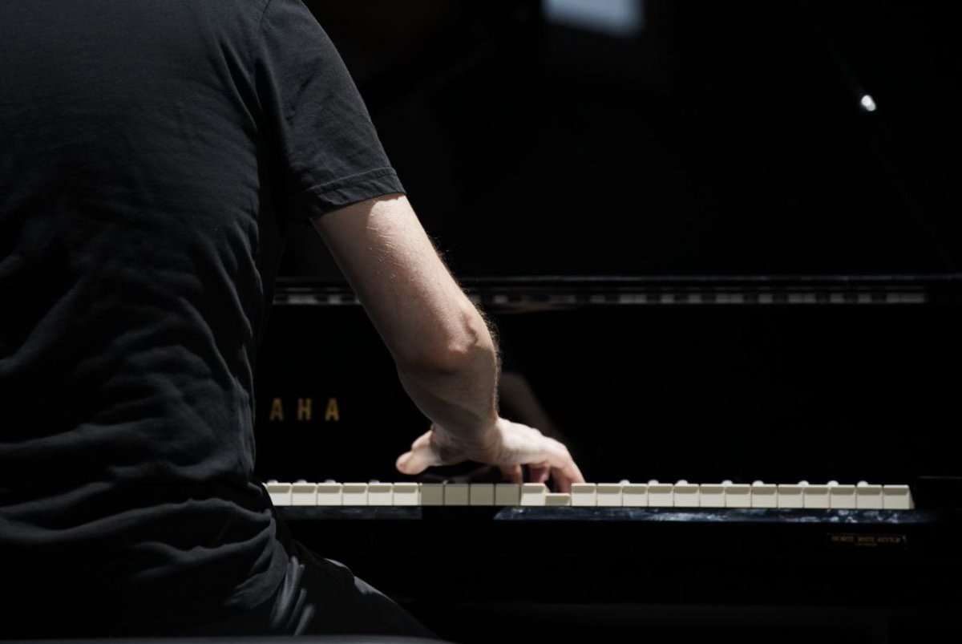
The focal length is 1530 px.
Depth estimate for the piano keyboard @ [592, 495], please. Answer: 55.2 inches.
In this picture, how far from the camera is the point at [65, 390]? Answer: 39.6 inches.
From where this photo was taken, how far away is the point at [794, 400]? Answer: 61.9 inches.
